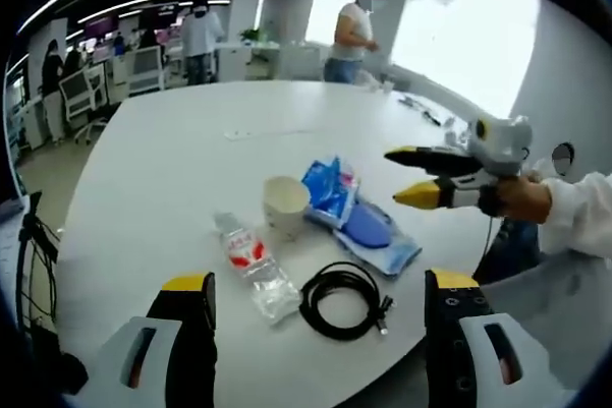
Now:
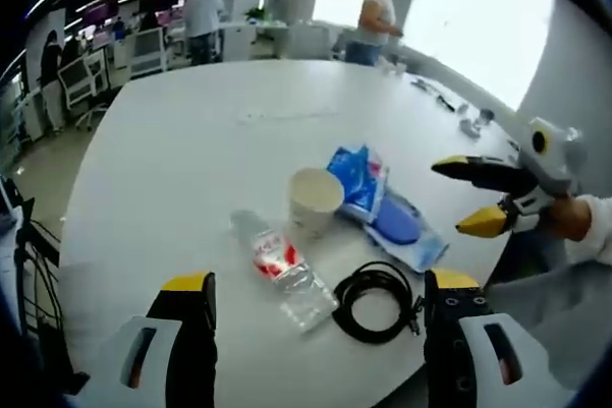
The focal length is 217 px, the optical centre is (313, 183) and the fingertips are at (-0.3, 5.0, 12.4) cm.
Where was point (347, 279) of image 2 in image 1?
[314, 278]
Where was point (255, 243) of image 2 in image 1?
[228, 240]
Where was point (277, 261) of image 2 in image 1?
[245, 256]
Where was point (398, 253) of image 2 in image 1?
[367, 256]
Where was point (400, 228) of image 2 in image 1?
[370, 233]
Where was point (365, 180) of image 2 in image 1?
[334, 189]
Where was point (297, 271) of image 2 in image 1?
[265, 266]
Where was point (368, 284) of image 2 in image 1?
[334, 283]
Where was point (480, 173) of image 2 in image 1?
[430, 161]
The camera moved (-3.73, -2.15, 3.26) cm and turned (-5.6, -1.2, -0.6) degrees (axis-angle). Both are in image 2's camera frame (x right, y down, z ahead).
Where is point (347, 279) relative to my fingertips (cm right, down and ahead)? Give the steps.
In image 1: (314, 278)
Lens distortion: too large to triangulate
Depth ≈ 26.1 cm
Right of the camera ≈ 4.4 cm
Down from the camera ≈ 12.5 cm
From the fingertips = (right, down, depth) - fingertips = (4.4, 12.5, 26.1) - (-0.3, 5.0, 12.4) = (4.7, 7.5, 13.7) cm
Between the fingers? no
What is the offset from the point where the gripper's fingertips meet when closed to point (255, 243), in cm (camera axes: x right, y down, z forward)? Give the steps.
In image 1: (228, 240)
Lens distortion: small
With the camera's turn undone = (228, 240) rotated by (5.6, 1.2, 0.6) degrees = (234, 217)
Disparity in y = 217 - 243 = -26 px
Pixels from centre = 217 - 183 = 34 px
Depth = (focal length * move down - pixels from centre * move ahead) / disparity = (217 * (-2.15) - 34 * 3.26) / (-26) = (-466.55 - 110.84) / (-26) = -577.39 / (-26) = 22.2 cm
Right of the camera ≈ -6.3 cm
Down from the camera ≈ 6.5 cm
From the fingertips = (right, down, depth) - fingertips = (-6.3, 6.5, 22.2) - (-0.3, 5.0, 12.4) = (-6.0, 1.5, 9.8) cm
Between the fingers? no
